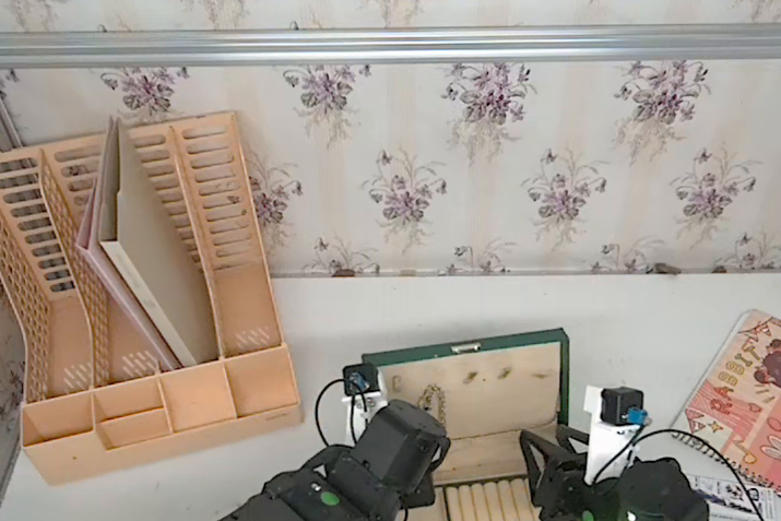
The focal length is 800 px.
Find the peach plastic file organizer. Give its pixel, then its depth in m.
(123, 274), 0.876 m
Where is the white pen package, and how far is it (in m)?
(729, 500), 0.970 m
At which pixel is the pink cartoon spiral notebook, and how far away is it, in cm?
(779, 406), 107.3 cm
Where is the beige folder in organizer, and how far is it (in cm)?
(149, 244), 102.9 cm
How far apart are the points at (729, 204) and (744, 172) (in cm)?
5.7
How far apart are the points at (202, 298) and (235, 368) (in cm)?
12.9
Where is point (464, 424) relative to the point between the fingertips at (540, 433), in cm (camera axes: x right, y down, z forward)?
-7.4, -0.1, 8.3
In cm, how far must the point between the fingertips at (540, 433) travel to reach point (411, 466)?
22.0
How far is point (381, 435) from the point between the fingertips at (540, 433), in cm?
24.5
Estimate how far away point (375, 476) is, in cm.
64.6
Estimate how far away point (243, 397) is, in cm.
105.9
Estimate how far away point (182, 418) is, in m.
1.030
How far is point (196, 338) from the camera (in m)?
1.047
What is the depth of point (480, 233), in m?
1.214
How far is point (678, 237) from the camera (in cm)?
123.6
